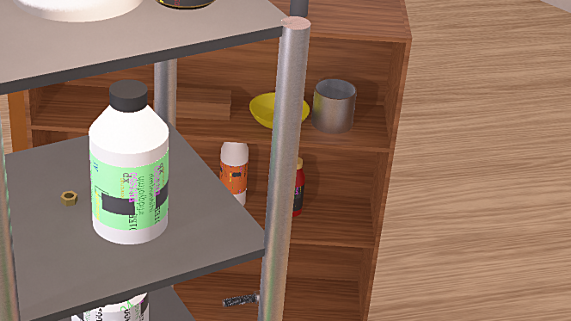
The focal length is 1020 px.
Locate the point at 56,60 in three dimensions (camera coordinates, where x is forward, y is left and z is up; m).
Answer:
(0.677, 0.153, 0.066)

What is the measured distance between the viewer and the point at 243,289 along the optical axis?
2.417 metres

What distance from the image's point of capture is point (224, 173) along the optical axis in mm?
2220

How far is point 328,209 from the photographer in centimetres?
228.9

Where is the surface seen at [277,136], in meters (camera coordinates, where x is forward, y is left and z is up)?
(0.793, 0.006, 0.019)

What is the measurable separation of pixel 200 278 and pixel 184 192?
1.548 metres

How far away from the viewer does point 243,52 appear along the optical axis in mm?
2128

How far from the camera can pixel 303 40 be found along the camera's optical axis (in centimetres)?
74.7

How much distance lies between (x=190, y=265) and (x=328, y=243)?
1376mm

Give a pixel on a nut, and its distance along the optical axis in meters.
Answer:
[69, 198], 0.894 meters

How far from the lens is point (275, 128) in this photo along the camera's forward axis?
0.791 meters

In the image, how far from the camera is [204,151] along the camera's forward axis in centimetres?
226.7

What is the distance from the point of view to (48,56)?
0.681 metres

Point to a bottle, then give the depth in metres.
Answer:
(129,167), 0.806 metres

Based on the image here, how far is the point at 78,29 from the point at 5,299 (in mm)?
200

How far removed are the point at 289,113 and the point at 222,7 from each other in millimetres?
94
